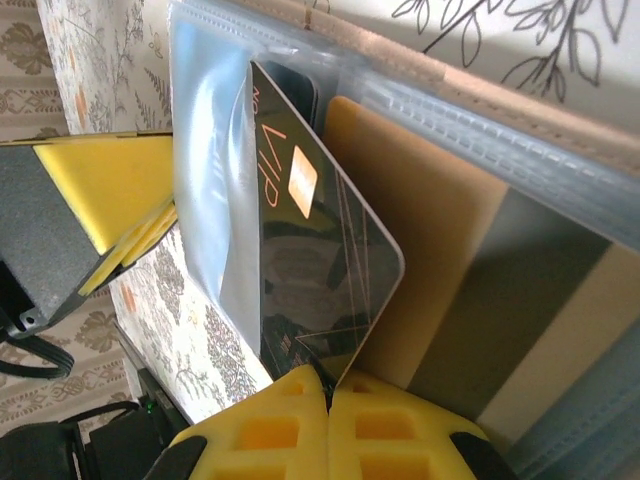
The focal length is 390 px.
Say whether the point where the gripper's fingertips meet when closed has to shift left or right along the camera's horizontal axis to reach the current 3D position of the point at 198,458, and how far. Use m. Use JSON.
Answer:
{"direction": "left", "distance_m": 0.019}

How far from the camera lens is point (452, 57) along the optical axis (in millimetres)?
64

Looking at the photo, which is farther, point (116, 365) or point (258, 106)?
point (116, 365)

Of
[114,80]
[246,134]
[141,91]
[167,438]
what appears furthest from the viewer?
[167,438]

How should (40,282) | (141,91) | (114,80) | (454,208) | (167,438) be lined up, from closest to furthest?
(454,208), (40,282), (141,91), (114,80), (167,438)

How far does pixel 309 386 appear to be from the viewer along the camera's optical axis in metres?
0.08

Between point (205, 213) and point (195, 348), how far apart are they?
0.496 feet

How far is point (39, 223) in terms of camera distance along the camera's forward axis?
0.377 ft

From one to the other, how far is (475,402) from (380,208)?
3.8 cm

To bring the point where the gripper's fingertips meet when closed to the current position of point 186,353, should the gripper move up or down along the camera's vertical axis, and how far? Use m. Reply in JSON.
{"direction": "down", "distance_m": 0.042}

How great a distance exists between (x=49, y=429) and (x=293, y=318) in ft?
1.12

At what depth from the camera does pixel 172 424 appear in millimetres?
333

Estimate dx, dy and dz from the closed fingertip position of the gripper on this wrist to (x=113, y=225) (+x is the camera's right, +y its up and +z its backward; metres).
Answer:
(-0.064, 0.040, -0.024)

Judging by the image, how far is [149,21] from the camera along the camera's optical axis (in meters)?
0.17

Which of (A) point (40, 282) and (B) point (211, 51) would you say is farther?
(A) point (40, 282)

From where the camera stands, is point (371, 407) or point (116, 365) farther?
point (116, 365)

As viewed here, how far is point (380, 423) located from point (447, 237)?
36mm

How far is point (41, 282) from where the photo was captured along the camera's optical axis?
12.2 centimetres

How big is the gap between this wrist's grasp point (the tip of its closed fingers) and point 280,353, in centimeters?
1.7

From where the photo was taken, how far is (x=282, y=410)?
71 mm

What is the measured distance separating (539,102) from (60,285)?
136 millimetres

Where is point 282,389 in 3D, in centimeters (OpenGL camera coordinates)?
(-0.8, -3.0, -7.9)

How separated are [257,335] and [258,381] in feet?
0.21

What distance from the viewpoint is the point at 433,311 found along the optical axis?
0.07m

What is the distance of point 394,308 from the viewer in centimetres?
7.4

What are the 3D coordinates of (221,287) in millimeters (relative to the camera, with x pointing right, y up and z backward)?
(-33, -15, -126)

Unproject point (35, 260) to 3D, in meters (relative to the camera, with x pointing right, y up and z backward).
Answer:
(-0.089, -0.006, -0.120)
